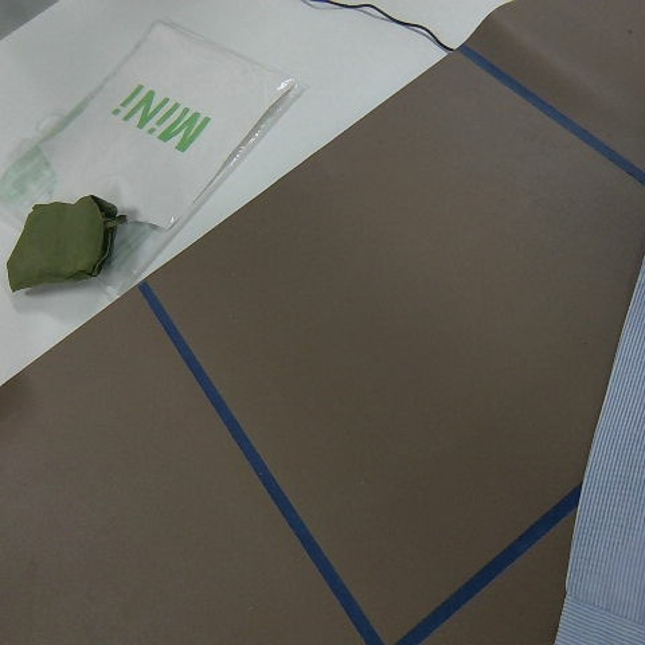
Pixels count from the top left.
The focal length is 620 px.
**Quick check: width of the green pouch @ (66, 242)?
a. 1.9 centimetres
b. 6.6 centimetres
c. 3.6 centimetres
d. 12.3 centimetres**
d

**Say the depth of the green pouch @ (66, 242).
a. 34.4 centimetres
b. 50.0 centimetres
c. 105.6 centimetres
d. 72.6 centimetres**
d

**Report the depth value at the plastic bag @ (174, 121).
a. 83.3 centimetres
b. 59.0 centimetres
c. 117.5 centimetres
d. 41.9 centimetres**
a

